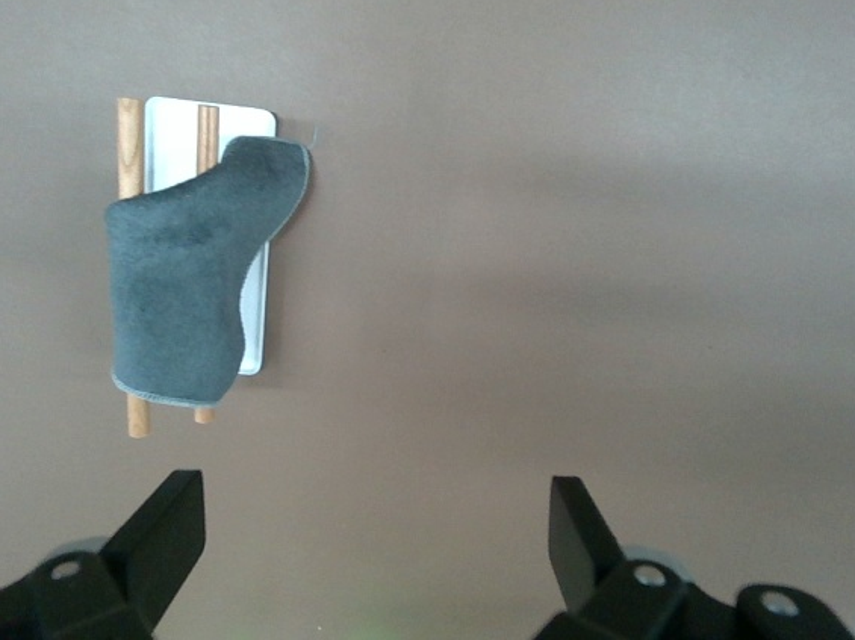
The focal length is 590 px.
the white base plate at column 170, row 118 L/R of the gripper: Left.
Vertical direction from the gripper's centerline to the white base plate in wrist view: Up.
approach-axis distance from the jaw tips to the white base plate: 0.333 m.
